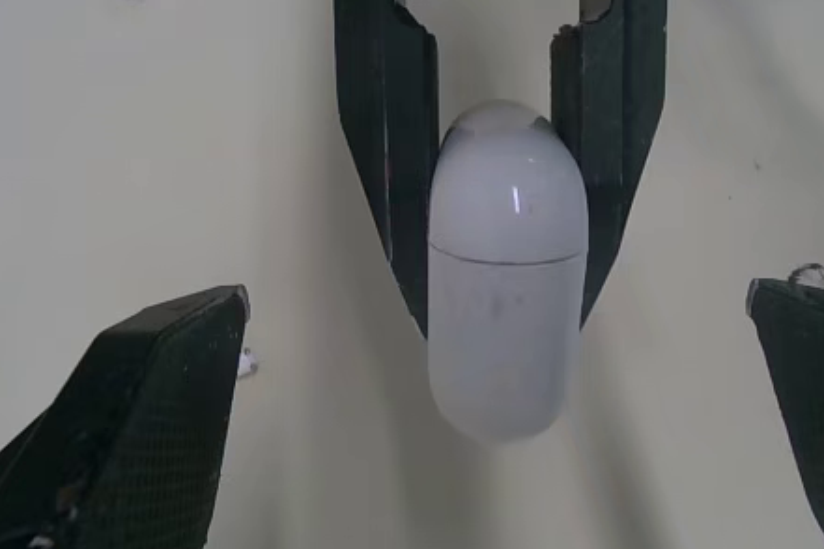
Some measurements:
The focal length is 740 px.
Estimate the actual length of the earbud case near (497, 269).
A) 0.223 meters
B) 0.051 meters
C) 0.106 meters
B)
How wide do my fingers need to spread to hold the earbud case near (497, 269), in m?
0.021 meters.
